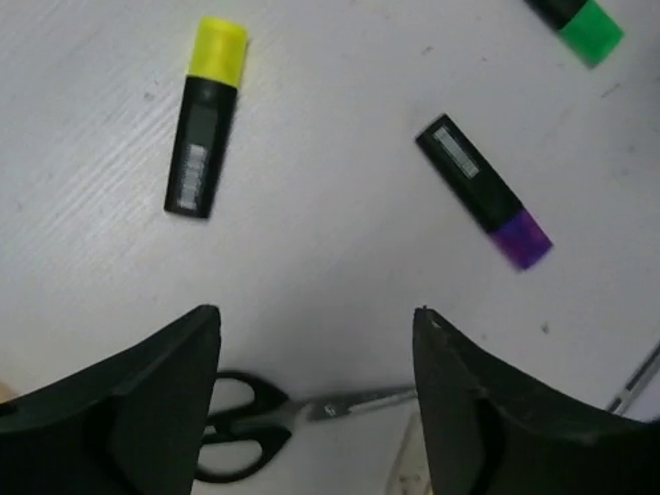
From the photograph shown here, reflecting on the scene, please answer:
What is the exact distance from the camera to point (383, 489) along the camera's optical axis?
315mm

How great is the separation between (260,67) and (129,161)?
0.293ft

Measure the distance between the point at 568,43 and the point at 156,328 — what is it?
30.5 cm

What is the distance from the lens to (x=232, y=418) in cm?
29.2

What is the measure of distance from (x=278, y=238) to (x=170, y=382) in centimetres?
19.4

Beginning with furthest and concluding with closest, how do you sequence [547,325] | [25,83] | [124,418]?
[547,325] → [25,83] → [124,418]

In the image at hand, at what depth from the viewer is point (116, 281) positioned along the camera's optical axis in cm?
28.5

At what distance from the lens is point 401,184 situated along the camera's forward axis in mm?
312

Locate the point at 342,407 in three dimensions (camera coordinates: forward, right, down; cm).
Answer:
(30.5, 0.7, 9.4)

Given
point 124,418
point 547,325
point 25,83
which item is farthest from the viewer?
point 547,325

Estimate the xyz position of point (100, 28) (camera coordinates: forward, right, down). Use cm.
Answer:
(28.1, -12.3, -11.7)

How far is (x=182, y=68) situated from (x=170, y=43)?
0.015m

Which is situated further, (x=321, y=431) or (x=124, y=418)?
(x=321, y=431)

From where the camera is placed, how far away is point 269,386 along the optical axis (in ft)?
0.970

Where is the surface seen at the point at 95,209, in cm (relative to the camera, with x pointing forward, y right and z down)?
(28.2, -12.7, -2.0)

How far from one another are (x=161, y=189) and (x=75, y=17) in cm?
10.0

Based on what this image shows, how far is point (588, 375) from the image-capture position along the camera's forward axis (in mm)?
338

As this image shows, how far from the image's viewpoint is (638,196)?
341mm

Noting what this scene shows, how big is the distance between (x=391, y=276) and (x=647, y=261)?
177 mm

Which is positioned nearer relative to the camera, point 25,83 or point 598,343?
point 25,83

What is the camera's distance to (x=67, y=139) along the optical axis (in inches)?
10.99

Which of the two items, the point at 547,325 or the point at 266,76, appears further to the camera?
the point at 547,325

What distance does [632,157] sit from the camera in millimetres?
339
